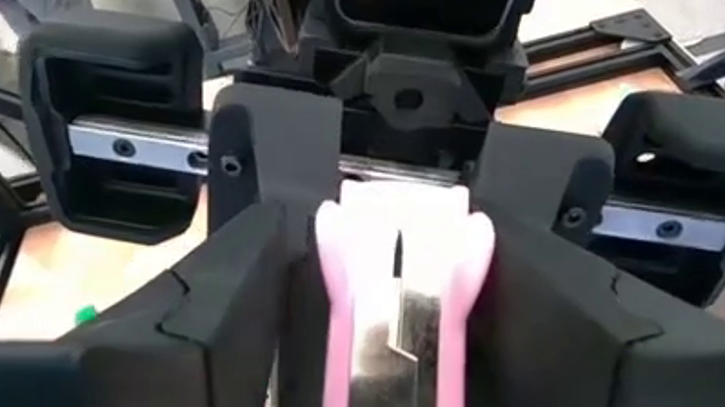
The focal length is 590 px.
State the distance between the gripper fingertips and the pink staple remover at column 393, row 371. A rough figure will do.
Answer: 3 centimetres
